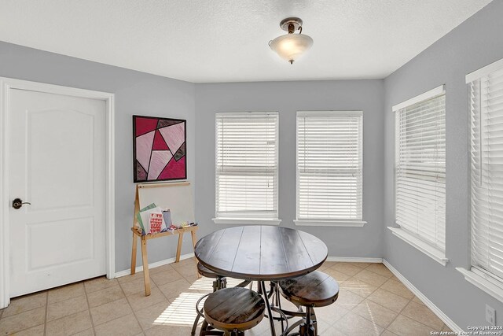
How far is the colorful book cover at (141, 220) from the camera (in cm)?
279.9
